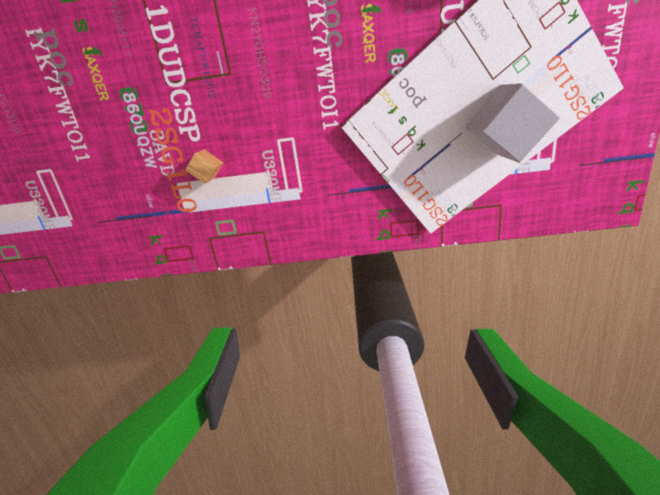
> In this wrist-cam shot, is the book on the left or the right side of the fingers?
right
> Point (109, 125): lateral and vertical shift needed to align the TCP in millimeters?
249 left, 43 up
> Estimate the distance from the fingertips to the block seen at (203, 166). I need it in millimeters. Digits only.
324
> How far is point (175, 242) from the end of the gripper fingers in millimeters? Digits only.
393
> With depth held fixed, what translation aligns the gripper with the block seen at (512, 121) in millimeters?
164 right, 52 up
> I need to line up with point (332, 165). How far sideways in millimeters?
1 left
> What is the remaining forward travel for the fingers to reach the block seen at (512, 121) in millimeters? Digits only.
251
